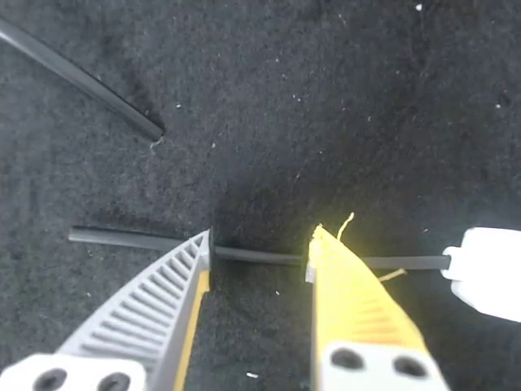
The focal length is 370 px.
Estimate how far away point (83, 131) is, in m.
0.128
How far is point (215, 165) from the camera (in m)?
0.134
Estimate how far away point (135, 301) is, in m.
0.092
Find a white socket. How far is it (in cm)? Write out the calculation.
Position in the image: (488, 273)
Edges: (480, 227), (480, 312)
Size in pixels = 312 − 227 = 85 px
Real size ≈ 3.0 cm
Distance = focal length × real size ÷ size in pixels = 370 × 3.0 ÷ 85 = 13.1 cm
